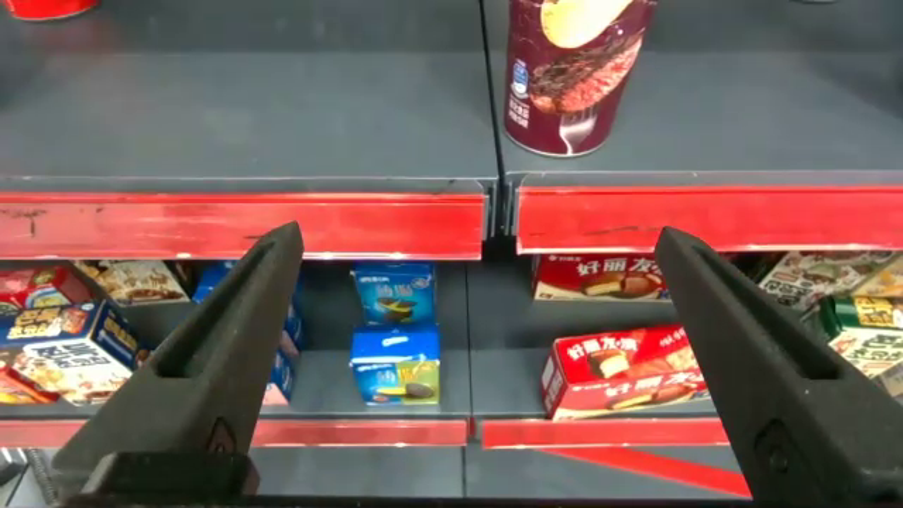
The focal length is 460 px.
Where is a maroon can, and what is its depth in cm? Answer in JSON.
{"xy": [574, 37], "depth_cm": 21.9}
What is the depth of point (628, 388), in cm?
51.8
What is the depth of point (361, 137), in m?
0.284
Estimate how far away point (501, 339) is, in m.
0.629
